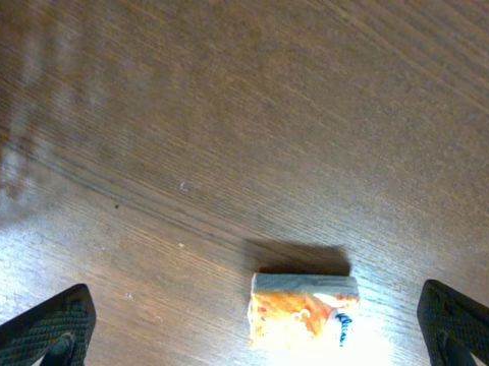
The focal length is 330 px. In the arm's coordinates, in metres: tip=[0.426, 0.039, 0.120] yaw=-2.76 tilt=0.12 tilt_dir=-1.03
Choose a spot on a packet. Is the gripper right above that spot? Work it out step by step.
Packet: pixel (304, 305)
Going straight down, the gripper lands at: (260, 169)
Error right in the picture ≈ 0.030 m
Error up in the picture ≈ -0.085 m
Picture right, in the arm's axes = (cos(yaw), sin(yaw)) = (cos(-2.76), sin(-2.76)) = (-0.928, -0.372)
Picture up, in the arm's axes = (-sin(yaw), cos(yaw)) = (0.372, -0.928)
Move = error right · picture right + error up · picture up = 0.030 · (-0.928, -0.372) + (-0.085) · (0.372, -0.928) = (-0.059, 0.068) m
Goal = tip + move = (0.426, 0.039) + (-0.059, 0.068) = (0.367, 0.107) m
Distance to move = √((-0.059)² + 0.068²) = 0.090 m
Lined up (within 0.02 m)? 0.090 ≥ 0.02, so no
